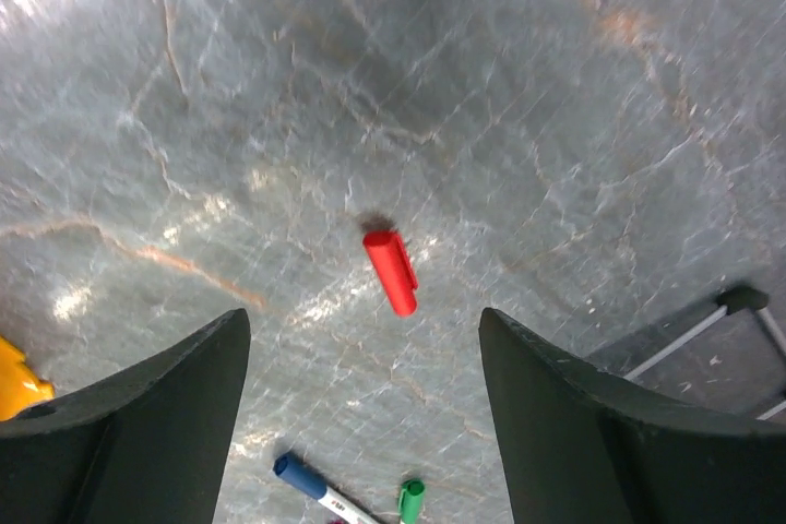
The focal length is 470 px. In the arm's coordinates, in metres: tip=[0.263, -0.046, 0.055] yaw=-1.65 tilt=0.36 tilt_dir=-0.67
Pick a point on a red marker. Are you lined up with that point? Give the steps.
Red marker: at (383, 242)
Going straight down, the gripper lands at: (340, 245)
Gap right in the picture ≈ 0.015 m
Gap up in the picture ≈ 0.005 m
Picture right, in the arm's axes = (cos(yaw), sin(yaw)) = (cos(-1.65), sin(-1.65)) = (-0.079, -0.997)
Picture up, in the arm's axes = (-sin(yaw), cos(yaw)) = (0.997, -0.079)
Move = gap right × picture right + gap up × picture up = 0.015 × (-0.079, -0.997) + 0.005 × (0.997, -0.079) = (0.004, -0.015) m
Target = tip + move = (0.263, -0.046) + (0.004, -0.015) = (0.267, -0.061) m
Length of the move = √(0.004² + (-0.015)²) = 0.016 m
Lined up (within 0.02 m)? 0.016 < 0.02, so yes
